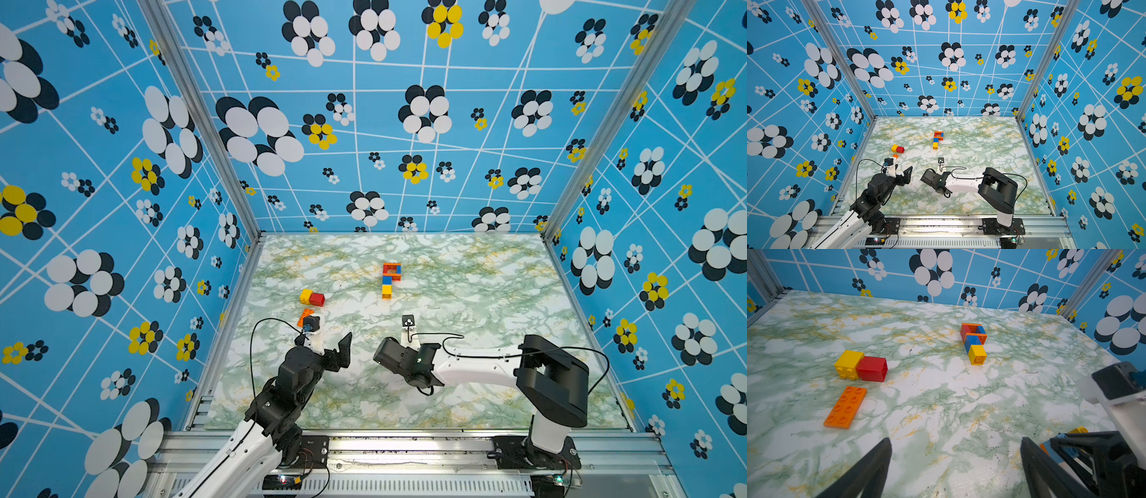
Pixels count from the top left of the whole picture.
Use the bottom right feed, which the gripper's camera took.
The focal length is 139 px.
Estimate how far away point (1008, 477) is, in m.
0.214
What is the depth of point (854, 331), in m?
0.354
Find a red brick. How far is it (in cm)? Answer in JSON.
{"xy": [872, 368], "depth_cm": 25.7}
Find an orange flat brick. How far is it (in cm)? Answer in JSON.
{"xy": [845, 407], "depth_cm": 22.3}
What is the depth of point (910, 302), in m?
0.510
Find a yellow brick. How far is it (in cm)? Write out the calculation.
Position in the image: (848, 364)
Opposite edges: (845, 378), (851, 351)
Size in the image = √((851 - 845)² + (378 - 351)²) = 28 px
Physical size ≈ 5.0 cm
Distance from the camera = focal length × physical size / size in the image = 139 × 5.0 / 28 = 24.8 cm
